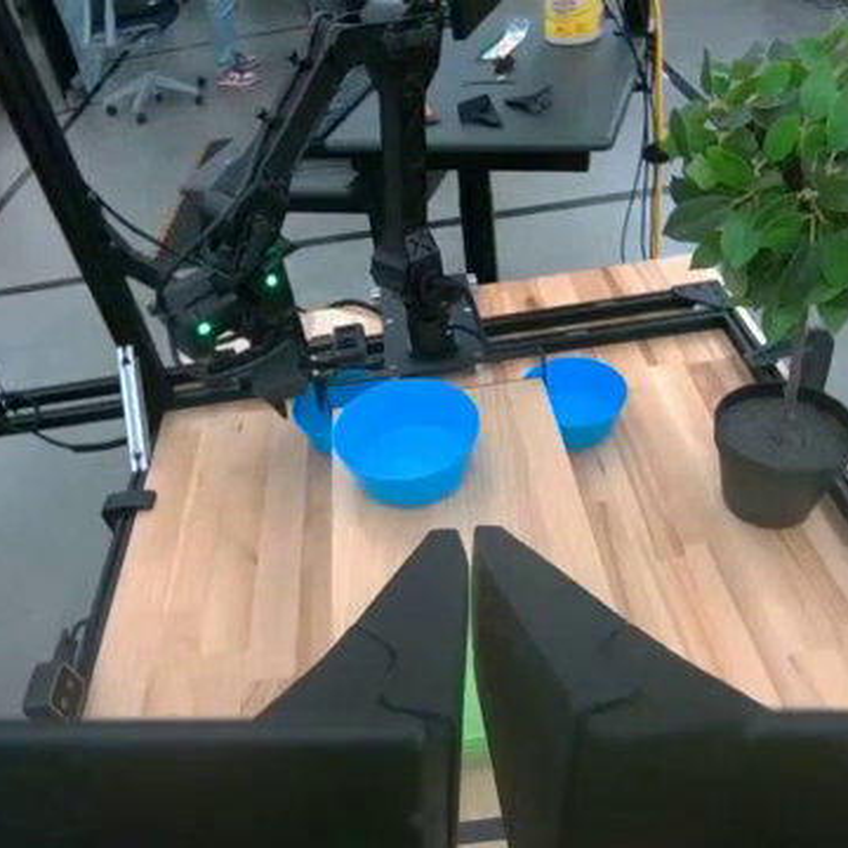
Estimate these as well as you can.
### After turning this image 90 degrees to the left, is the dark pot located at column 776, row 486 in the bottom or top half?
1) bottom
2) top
2) top

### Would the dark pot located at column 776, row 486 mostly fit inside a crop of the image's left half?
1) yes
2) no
2) no

